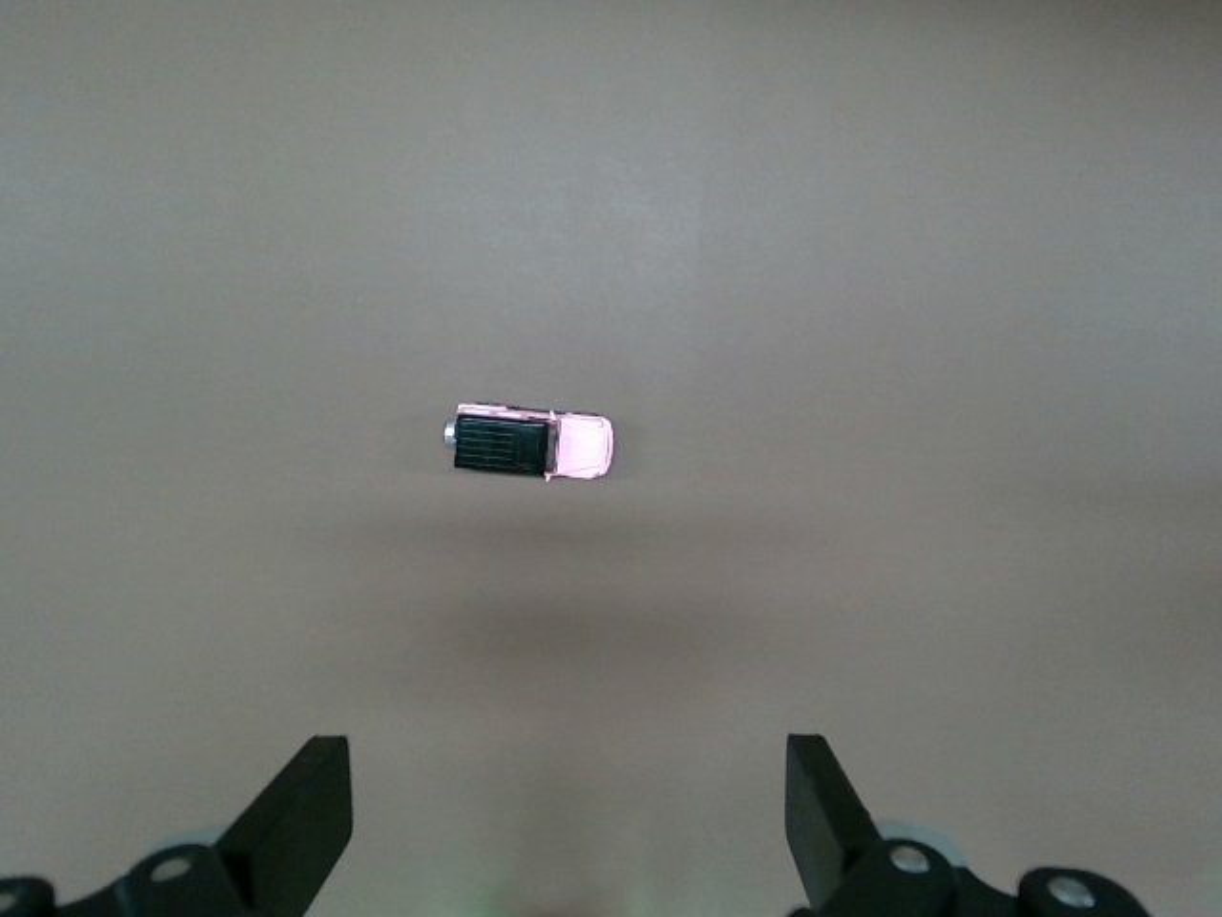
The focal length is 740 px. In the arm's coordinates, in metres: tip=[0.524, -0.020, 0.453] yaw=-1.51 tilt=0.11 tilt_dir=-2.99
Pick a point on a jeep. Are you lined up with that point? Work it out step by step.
Jeep: at (531, 446)
Where the gripper would land: (598, 438)
Error right in the image ≈ -0.050 m
Error up in the image ≈ -0.002 m
Image right, in the arm's axes = (cos(yaw), sin(yaw)) = (cos(-1.51), sin(-1.51)) = (0.061, -0.998)
Image up, in the arm's axes = (-sin(yaw), cos(yaw)) = (0.998, 0.061)
Move = error right × image right + error up × image up = -0.050 × (0.061, -0.998) + (-0.002) × (0.998, 0.061) = (-0.005, 0.050) m
Goal = tip + move = (0.524, -0.020) + (-0.005, 0.050) = (0.519, 0.030) m
Distance to move = √((-0.005)² + 0.050²) = 0.050 m
Lined up (within 0.02 m)? 0.050 ≥ 0.02, so no
